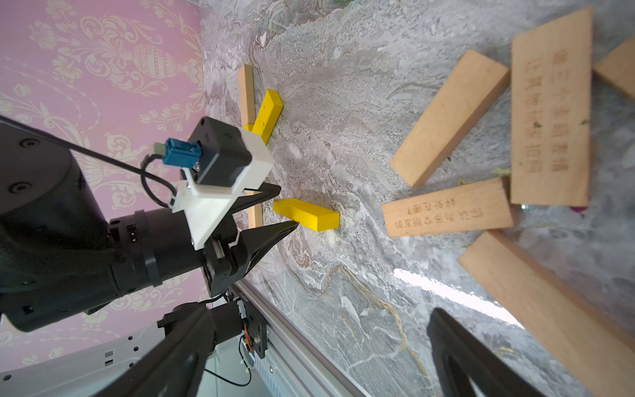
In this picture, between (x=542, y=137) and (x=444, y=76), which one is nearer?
(x=542, y=137)

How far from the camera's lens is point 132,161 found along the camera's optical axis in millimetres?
590

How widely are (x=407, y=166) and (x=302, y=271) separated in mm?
196

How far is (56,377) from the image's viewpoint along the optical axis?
28.2cm

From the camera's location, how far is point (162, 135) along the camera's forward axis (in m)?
0.63

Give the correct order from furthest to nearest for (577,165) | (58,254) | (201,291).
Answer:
(201,291)
(58,254)
(577,165)

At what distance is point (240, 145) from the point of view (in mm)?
143

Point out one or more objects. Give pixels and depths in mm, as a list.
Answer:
- stem (246,91): 362 mm
- loose tan bars (446,117): 131 mm

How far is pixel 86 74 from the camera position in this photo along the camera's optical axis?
1.734 feet

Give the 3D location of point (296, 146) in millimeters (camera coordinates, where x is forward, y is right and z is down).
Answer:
(282, -26, -57)

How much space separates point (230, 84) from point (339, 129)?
13.49 inches

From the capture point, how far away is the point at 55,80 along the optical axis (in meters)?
0.50

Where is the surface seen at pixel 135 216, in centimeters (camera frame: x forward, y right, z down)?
(17.3, -14.2, 1.6)

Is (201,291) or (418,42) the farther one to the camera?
(201,291)

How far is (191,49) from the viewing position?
0.66m

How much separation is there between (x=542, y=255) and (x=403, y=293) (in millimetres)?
90

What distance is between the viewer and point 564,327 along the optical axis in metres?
0.10

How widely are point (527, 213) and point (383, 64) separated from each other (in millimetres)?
134
